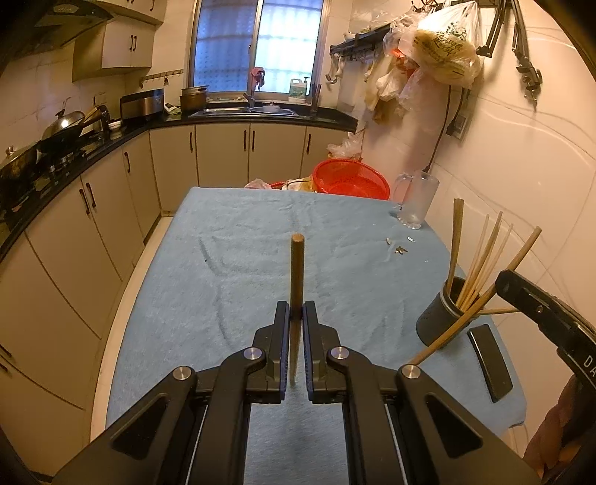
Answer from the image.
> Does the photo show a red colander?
Yes.
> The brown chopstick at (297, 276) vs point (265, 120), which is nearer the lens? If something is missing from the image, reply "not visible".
That would be the brown chopstick at (297, 276).
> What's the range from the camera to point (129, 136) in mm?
Around 957 mm.
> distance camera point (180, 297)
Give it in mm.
Its depth is about 324 mm.
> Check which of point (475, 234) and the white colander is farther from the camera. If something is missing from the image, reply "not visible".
not visible
